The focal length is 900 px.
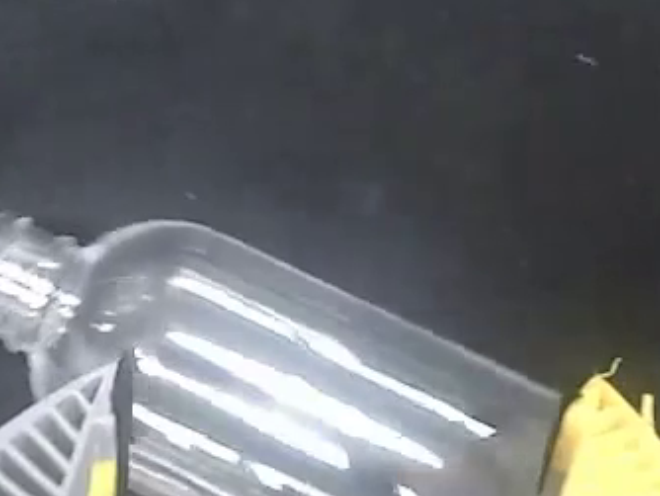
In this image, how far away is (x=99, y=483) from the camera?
11.1 cm

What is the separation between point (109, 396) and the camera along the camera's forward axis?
0.384ft

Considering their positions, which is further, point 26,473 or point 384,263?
point 384,263

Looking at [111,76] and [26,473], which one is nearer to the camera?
[26,473]

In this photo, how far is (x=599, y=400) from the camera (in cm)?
13.2

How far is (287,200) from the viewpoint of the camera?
0.156 metres

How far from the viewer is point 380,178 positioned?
0.514 ft

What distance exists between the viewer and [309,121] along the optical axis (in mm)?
153

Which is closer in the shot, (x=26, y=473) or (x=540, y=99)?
(x=26, y=473)

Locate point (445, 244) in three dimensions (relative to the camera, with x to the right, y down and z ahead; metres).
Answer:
(0.020, -0.001, 0.161)

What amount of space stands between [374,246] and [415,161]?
16 millimetres

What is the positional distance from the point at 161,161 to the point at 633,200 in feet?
0.268

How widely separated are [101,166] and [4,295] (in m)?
0.028

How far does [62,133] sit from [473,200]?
72 millimetres

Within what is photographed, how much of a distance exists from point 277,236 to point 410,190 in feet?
0.079

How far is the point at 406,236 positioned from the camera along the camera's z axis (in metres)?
0.160

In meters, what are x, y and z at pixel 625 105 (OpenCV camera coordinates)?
(0.049, -0.024, 0.159)

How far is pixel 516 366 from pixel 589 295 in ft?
0.059

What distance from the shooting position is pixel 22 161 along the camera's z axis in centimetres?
14.8

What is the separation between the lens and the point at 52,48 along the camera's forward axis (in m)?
0.144

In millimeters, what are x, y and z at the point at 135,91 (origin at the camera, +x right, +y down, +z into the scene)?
(-32, -26, 148)
